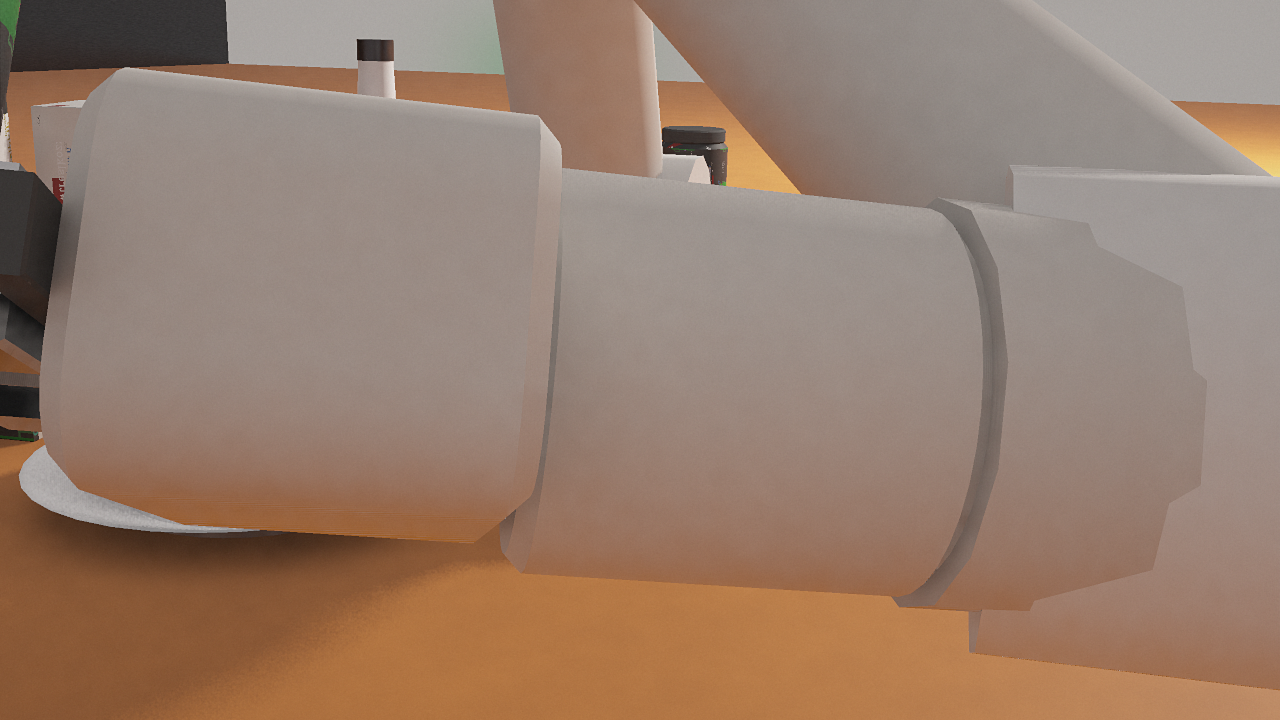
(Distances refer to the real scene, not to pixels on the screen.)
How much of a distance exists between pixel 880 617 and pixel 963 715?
8.7cm

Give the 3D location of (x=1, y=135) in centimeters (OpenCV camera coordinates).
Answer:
(-57.7, -20.3, 121.1)

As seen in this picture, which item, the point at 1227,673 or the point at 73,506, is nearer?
the point at 1227,673

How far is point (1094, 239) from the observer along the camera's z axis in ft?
0.733

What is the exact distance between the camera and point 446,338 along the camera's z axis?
0.550ft

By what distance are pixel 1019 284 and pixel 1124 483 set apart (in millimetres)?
35

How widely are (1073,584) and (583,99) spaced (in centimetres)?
44.0

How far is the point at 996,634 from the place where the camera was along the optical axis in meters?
0.236

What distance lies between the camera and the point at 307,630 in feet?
1.850

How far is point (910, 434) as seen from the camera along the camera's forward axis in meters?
0.204

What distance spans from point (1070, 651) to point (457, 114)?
143 millimetres

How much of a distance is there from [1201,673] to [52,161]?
4.062 ft

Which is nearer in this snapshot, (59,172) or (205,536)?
(205,536)

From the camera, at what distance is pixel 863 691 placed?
52.4cm

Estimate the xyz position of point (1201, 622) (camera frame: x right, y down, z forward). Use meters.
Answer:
(0.092, 0.043, 0.220)

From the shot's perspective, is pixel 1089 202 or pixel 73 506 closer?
pixel 1089 202

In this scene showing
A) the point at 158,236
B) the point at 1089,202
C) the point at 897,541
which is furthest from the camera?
the point at 1089,202

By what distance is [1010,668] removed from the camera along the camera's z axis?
546mm

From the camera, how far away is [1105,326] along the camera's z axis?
0.211m

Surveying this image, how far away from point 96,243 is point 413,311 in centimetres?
3.9

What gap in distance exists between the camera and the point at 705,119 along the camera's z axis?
138.78 inches

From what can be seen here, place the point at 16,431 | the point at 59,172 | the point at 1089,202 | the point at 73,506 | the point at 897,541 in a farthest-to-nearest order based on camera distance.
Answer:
the point at 59,172, the point at 16,431, the point at 73,506, the point at 1089,202, the point at 897,541

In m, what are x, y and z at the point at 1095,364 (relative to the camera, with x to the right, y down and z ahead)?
(0.071, 0.001, 0.207)
